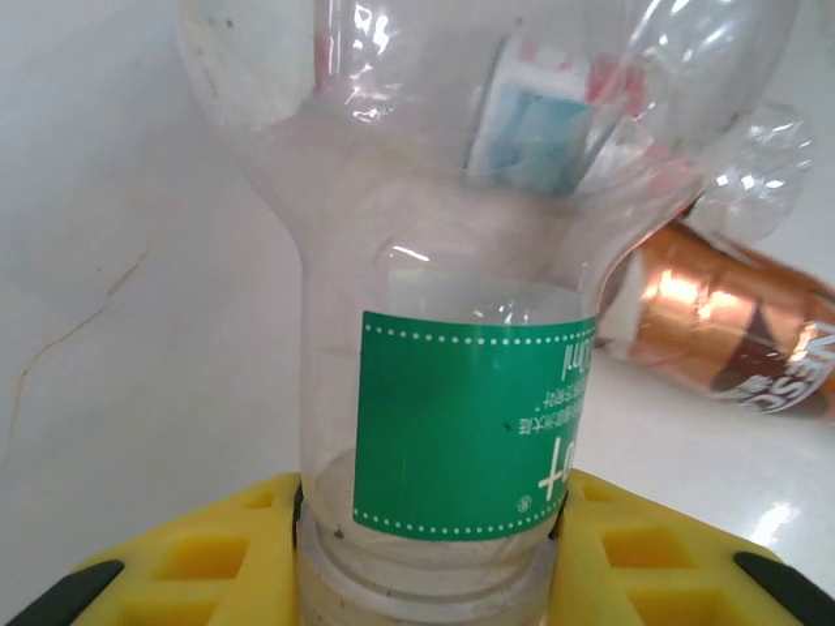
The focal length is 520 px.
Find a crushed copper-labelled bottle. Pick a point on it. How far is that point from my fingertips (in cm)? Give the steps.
Where the fingertips would meet: pixel (426, 503), depth ≈ 9.4 cm
Crushed copper-labelled bottle: pixel (706, 312), depth ≈ 16.1 cm
Ahead = object depth - fingertip depth = 16.1 - 9.4 = 6.7 cm
Right of the fingertips ≈ 8.9 cm
Down from the fingertips ≈ -3.5 cm
Distance = √(ahead² + right² + down²) = √(6.7² + 8.9² + (-3.5)²) = 11.7 cm
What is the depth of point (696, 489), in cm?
20.0
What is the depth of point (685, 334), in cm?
16.3
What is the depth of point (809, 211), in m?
0.25
